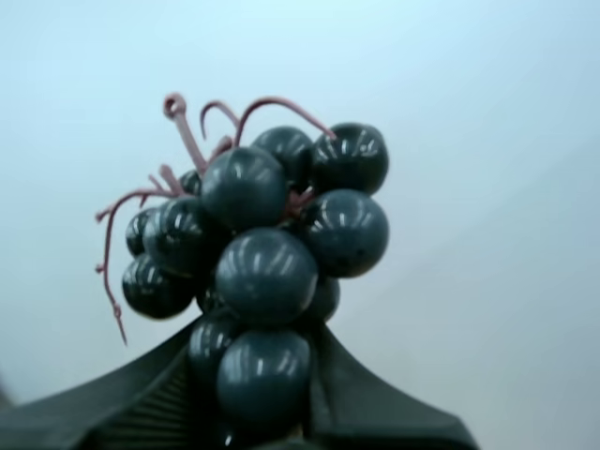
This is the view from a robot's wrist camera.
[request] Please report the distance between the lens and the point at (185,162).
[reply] 15.8 inches
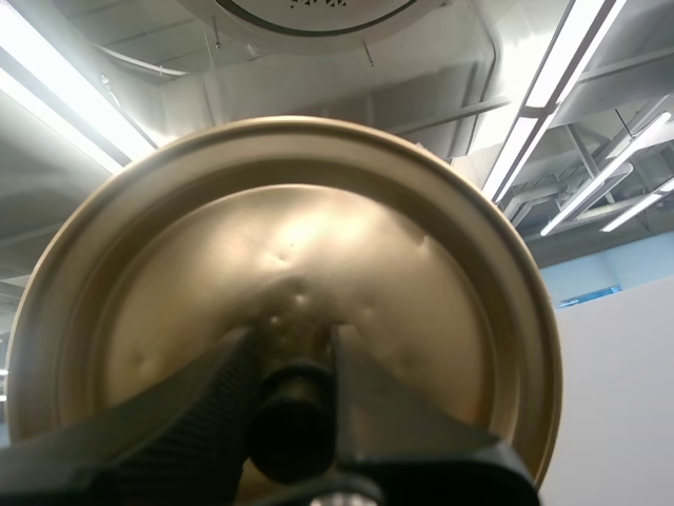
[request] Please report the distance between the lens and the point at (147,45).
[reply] 74.7 inches
